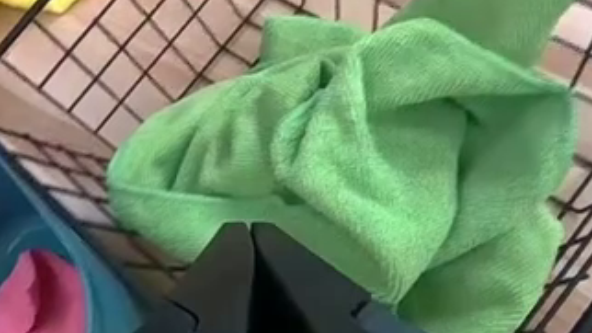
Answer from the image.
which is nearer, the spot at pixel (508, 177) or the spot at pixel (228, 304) The spot at pixel (228, 304).
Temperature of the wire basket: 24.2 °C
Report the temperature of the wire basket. The wire basket's temperature is 24.2 °C.
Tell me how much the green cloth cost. The photo doesn't show what the green cloth cost, so I can't tell.
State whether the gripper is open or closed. It looks closed.
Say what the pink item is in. The pink item is in a blue container.
